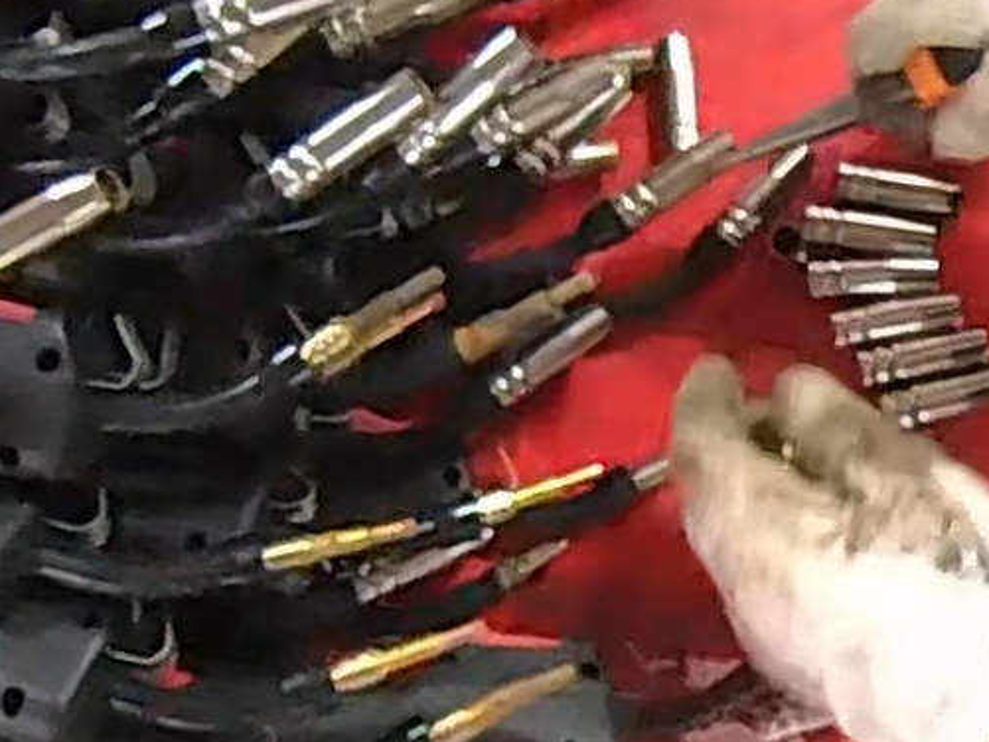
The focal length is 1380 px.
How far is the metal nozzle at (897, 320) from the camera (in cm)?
56.5
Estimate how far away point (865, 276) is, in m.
0.56
